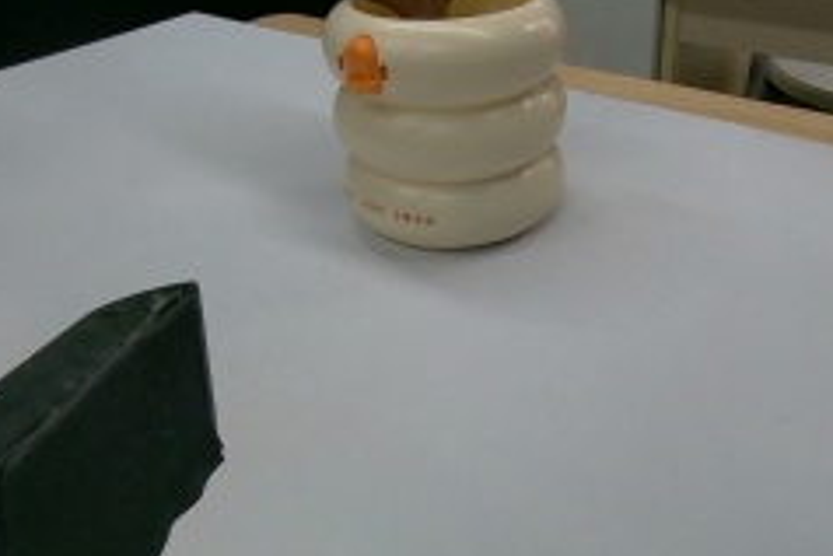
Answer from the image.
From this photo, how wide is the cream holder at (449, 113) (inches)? 3.8 in or so.
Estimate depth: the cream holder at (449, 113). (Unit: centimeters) The depth is 30.0 cm.
